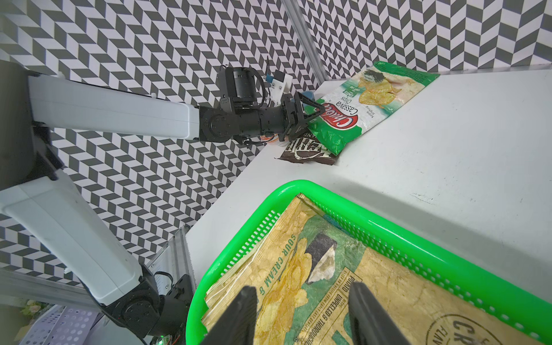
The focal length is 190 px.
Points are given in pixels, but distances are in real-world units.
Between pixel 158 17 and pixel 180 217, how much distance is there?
1.679ft

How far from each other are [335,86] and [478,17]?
0.37m

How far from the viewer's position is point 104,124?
0.866 feet

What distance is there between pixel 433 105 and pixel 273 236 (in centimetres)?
39.4

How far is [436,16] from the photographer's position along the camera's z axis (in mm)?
375

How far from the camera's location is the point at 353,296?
0.08m

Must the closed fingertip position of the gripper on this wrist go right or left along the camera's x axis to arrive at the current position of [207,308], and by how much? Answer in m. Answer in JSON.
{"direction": "left", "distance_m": 0.122}

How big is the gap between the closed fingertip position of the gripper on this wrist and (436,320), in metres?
0.13

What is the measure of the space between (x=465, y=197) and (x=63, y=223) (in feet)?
1.75

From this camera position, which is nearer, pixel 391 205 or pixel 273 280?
pixel 273 280

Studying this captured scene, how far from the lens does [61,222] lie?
24.7 cm

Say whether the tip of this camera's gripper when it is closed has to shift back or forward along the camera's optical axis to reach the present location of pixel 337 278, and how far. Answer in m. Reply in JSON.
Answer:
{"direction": "forward", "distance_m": 0.113}

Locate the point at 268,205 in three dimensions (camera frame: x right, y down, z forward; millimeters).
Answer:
(-35, 44, 344)

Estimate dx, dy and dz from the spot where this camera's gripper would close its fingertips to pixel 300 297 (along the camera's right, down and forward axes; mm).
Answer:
(13, 74, 123)

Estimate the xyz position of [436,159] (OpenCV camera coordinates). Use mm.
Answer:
(242, -32, 315)

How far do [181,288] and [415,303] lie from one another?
0.48 m

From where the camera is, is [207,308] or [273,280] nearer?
[273,280]

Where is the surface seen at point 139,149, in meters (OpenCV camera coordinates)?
(-0.404, -0.076, 0.517)

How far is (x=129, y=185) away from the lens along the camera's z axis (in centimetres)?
53.4

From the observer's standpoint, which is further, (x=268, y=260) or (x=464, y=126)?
(x=464, y=126)

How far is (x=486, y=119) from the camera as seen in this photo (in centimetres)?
31.2

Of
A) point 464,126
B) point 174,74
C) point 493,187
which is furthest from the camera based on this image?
point 174,74

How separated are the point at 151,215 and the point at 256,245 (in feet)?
1.51

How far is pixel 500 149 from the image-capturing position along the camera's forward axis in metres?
0.27

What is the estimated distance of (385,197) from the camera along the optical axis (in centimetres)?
32.2

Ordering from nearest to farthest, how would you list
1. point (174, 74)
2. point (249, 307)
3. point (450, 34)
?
point (249, 307), point (450, 34), point (174, 74)

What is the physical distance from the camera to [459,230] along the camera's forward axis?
0.24 metres
